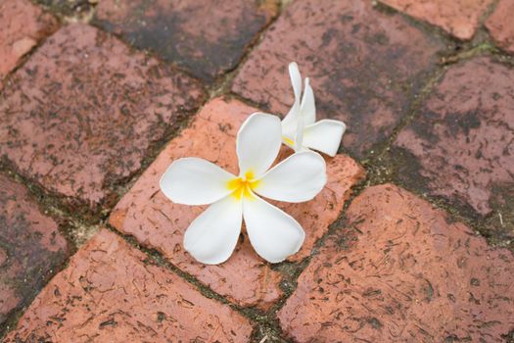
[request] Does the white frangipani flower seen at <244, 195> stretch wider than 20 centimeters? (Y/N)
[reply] N
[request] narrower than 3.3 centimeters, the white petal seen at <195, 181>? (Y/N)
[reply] Y
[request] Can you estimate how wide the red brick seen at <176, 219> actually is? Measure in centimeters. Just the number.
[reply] 9.8
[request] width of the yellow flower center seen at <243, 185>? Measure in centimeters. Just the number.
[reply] 1.4
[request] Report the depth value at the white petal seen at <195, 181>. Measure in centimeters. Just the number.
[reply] 44.2
